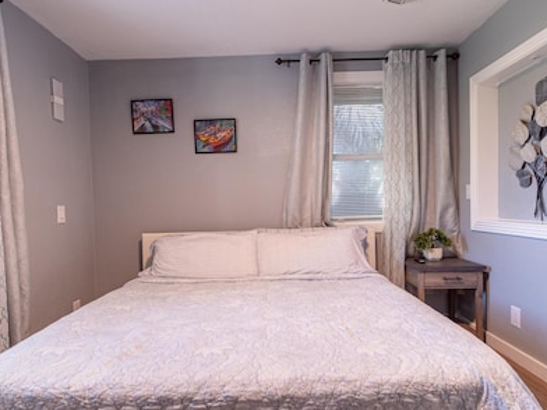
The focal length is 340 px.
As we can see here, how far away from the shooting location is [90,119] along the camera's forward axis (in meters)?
2.85

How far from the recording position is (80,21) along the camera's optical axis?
2.27 metres

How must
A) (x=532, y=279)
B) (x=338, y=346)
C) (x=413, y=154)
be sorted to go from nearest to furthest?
(x=338, y=346) → (x=532, y=279) → (x=413, y=154)

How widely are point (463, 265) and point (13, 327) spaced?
9.46 ft

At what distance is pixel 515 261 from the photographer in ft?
7.16

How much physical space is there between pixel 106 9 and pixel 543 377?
3.45m

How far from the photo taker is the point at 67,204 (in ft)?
8.28

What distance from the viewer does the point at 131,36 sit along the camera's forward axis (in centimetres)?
248

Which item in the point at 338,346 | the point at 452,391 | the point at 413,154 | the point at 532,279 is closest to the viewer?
the point at 452,391

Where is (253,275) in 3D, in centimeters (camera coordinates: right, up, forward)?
(-14, -48, 229)

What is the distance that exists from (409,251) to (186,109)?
87.0 inches

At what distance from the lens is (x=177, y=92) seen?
2834 mm

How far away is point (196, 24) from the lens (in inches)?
91.7

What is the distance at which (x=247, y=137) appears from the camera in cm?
284

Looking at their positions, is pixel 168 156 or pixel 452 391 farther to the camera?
pixel 168 156

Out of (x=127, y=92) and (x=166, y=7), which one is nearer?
(x=166, y=7)

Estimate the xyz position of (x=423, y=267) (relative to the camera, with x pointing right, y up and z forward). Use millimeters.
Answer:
(1092, -454, 2443)

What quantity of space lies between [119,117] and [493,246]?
3089mm

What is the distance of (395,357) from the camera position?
3.49 ft

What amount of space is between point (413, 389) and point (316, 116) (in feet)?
7.18

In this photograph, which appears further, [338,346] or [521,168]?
[521,168]

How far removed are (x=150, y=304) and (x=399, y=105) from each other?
2.34 meters

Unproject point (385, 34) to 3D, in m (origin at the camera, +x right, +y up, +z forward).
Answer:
(0.84, 1.27, 2.54)
